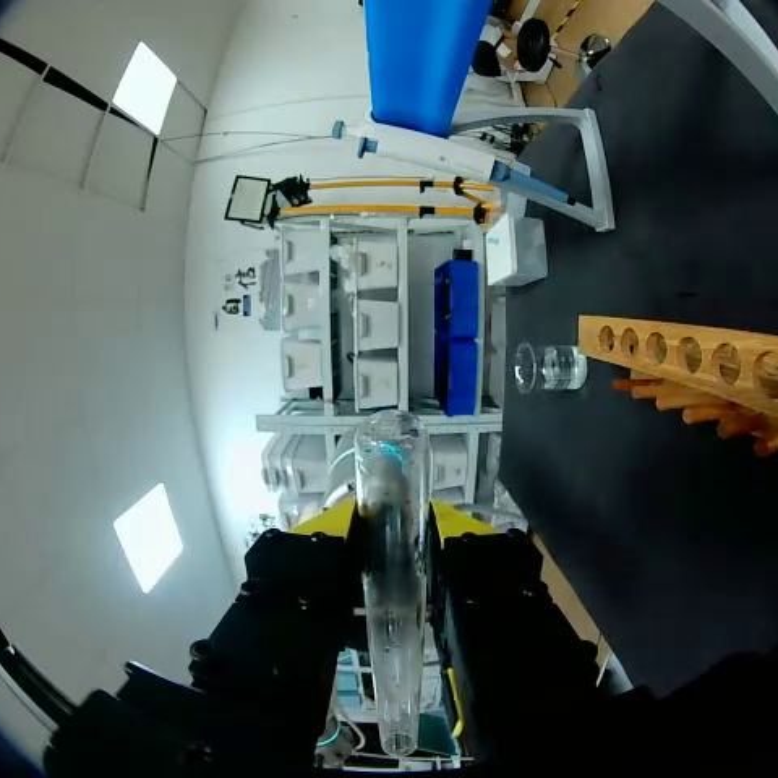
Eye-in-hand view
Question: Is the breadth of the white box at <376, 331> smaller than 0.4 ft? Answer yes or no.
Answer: no

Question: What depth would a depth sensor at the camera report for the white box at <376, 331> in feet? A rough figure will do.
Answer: 6

